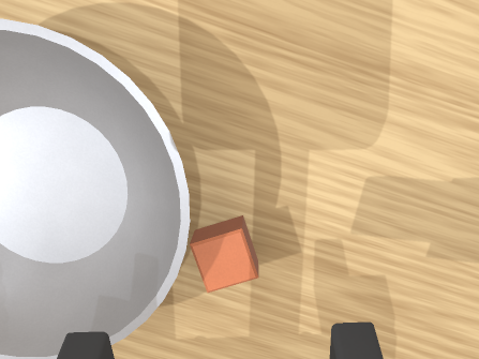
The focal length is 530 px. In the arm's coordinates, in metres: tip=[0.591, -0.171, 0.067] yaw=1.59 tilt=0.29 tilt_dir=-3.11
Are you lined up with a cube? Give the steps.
Cube: at (224, 254)
Spot straight below the gripper: (233, 260)
Gap right in the image ~ -0.003 m
Gap up in the image ~ 0.003 m
Image right, in the arm's axes = (cos(yaw), sin(yaw)) = (cos(1.59), sin(1.59)) = (-0.019, 1.000)
Image up, in the arm's axes = (-sin(yaw), cos(yaw)) = (-1.000, -0.019)
Move = gap right * image right + gap up * image up = -0.003 * (-0.019, 1.000) + 0.003 * (-1.000, -0.019) = (-0.003, -0.003) m
New position = tip + move = (0.591, -0.171) + (-0.003, -0.003) = (0.588, -0.174) m
Distance to move = sqrt((-0.003)**2 + (-0.003)**2) = 0.004 m
Lined up (within 0.02 m)? 0.004 < 0.02, so yes
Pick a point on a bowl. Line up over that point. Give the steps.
Bowl: at (41, 193)
Spot straight below the gripper: (233, 260)
Gap right in the image ~ -0.073 m
Gap up in the image ~ 0.023 m
Image right, in the arm's axes = (cos(yaw), sin(yaw)) = (cos(1.59), sin(1.59)) = (-0.019, 1.000)
Image up, in the arm's axes = (-sin(yaw), cos(yaw)) = (-1.000, -0.019)
Move = gap right * image right + gap up * image up = -0.073 * (-0.019, 1.000) + 0.023 * (-1.000, -0.019) = (-0.022, -0.073) m
New position = tip + move = (0.591, -0.171) + (-0.022, -0.073) = (0.569, -0.244) m
Distance to move = sqrt((-0.022)**2 + (-0.073)**2) = 0.076 m
Lined up before the move (within 0.02 m)? 0.076 >= 0.02, so no
